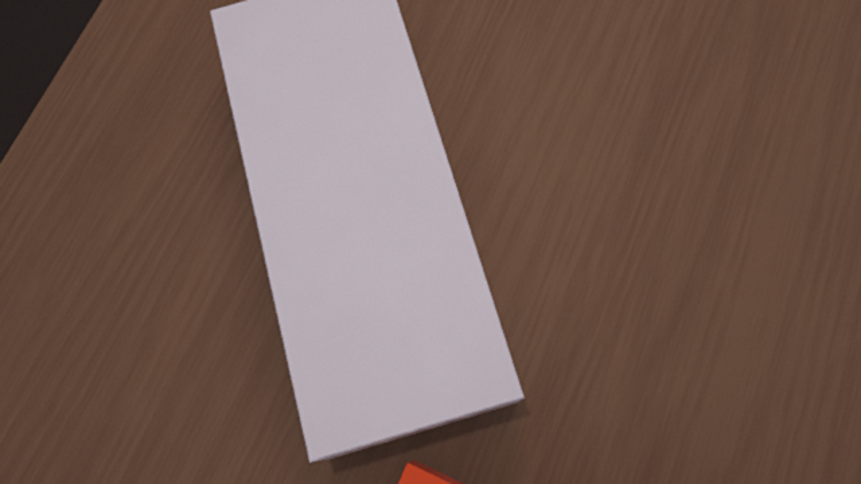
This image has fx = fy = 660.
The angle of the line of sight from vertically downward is 17°.
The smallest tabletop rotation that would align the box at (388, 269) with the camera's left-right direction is 74°.
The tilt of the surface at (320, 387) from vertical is 90°.
